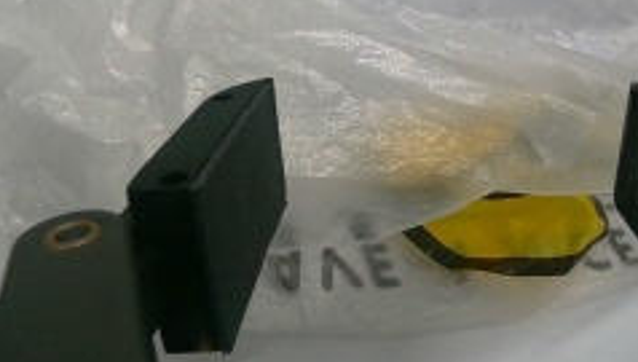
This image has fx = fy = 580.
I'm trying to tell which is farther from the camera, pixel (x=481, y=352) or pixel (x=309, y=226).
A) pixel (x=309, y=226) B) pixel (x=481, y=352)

B

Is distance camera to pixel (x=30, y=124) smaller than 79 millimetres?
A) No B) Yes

A

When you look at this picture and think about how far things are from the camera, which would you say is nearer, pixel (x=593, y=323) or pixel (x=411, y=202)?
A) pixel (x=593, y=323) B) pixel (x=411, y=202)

B

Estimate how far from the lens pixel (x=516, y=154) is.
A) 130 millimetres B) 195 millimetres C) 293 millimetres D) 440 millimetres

A

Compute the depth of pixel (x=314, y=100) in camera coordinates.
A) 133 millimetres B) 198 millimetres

A

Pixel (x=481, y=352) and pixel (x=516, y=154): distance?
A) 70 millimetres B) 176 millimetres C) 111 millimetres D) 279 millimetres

A

